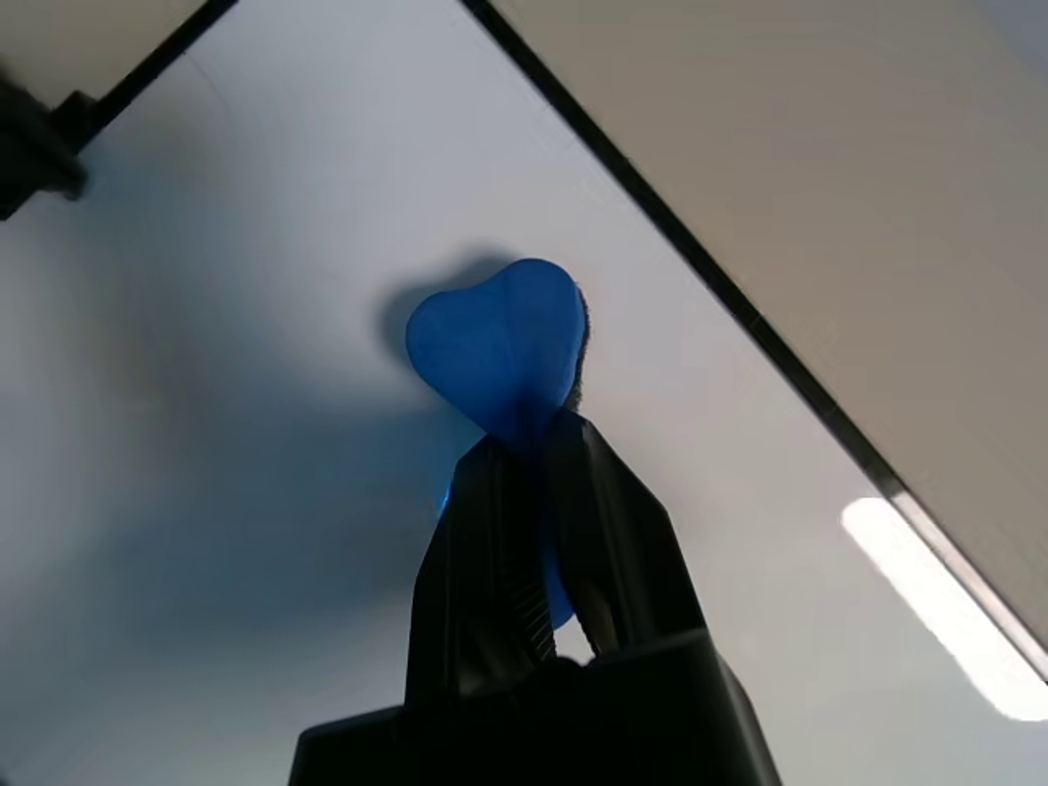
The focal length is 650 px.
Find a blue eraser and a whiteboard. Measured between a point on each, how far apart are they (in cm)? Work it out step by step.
Blue eraser: at (500, 341), depth ~ 12.9 cm
Whiteboard: at (295, 493), depth ~ 16.2 cm
Difference in the image plane ~ 6.3 cm
Depth difference = 16.2 - 12.9 = 3.3 cm
Straight-line distance = sqrt(difference in the image plane**2 + depth difference**2) = sqrt(6.3**2 + 3.3**2) = 7.1 cm
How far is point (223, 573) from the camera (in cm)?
16.5
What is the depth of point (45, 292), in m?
0.16
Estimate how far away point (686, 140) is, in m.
0.15
